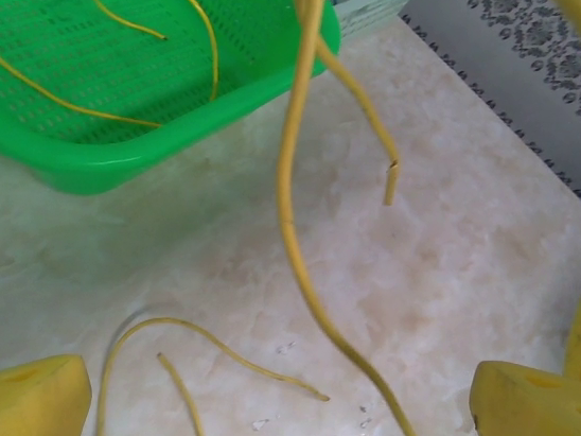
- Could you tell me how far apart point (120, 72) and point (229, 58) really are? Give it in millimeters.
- Approx. 98 mm
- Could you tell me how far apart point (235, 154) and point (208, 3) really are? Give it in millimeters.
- Approx. 143 mm
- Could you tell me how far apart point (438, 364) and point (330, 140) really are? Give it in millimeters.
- Approx. 218 mm
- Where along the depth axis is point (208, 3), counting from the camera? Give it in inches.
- Approx. 14.6 in
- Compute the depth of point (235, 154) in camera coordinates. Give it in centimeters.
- Approx. 34.7 cm
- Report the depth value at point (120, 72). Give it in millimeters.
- Approx. 331 mm
